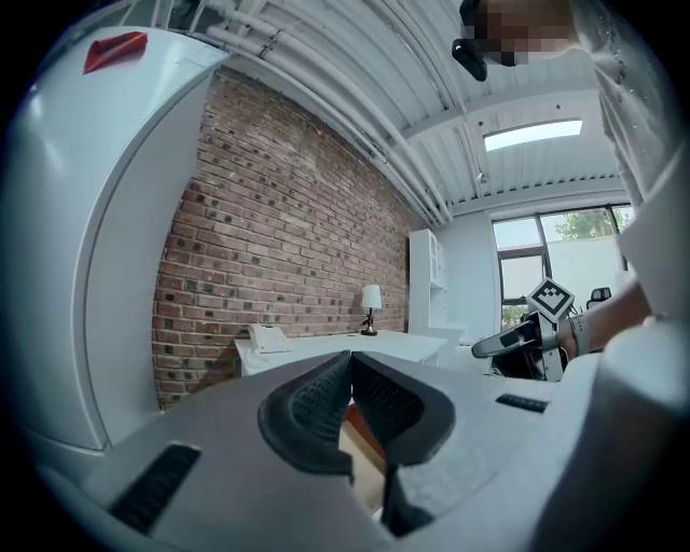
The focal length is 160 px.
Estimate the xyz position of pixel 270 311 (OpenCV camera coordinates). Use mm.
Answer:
(-414, 197, 813)

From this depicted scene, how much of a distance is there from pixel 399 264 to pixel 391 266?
0.588ft

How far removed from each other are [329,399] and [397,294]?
5.887 feet

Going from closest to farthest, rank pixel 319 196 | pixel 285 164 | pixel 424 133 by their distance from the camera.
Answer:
pixel 285 164 → pixel 319 196 → pixel 424 133

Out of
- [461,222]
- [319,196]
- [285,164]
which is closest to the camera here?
[285,164]

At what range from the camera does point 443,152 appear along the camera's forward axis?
5.516 feet

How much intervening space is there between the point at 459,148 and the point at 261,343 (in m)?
2.808

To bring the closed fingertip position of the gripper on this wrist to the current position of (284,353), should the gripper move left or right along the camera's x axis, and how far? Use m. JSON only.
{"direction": "left", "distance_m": 0.273}

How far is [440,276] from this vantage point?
2.095 meters

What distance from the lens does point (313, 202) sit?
105.8 cm

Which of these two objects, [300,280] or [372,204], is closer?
[300,280]

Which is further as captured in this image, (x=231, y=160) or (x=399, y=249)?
(x=399, y=249)

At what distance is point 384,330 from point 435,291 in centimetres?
114.5

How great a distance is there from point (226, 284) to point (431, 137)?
2.482m

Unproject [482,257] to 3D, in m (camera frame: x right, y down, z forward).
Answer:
(2.304, -0.294, 2.323)

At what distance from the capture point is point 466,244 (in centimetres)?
253.0

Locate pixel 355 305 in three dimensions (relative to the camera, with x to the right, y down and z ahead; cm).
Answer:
(6.1, 25.0, 128.3)

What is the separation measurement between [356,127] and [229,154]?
1.149 m

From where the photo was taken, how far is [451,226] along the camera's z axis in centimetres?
274.5

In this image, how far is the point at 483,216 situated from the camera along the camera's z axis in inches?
93.82

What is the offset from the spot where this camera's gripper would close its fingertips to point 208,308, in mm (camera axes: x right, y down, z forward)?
(-638, 104, 491)

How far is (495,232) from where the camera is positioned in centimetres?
237.4

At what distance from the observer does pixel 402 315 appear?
183.8 cm

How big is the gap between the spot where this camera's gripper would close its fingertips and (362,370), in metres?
0.017

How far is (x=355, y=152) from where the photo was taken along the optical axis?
145.2 centimetres

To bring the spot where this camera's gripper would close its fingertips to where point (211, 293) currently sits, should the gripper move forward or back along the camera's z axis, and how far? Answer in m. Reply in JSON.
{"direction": "forward", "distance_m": 0.509}

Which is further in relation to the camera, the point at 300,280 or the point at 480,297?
the point at 480,297
